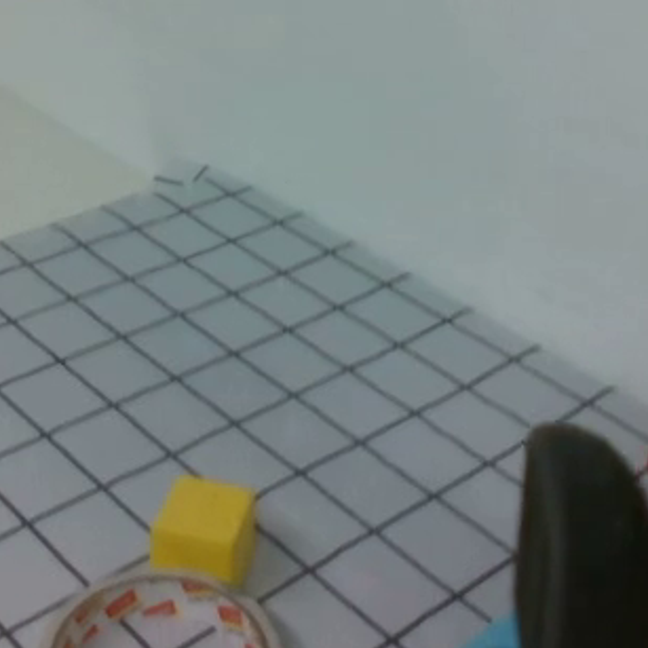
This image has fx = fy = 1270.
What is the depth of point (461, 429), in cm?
64.0
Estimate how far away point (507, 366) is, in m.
0.69
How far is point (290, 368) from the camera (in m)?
0.68
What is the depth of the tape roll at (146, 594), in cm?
49.8
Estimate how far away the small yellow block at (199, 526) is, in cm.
53.9
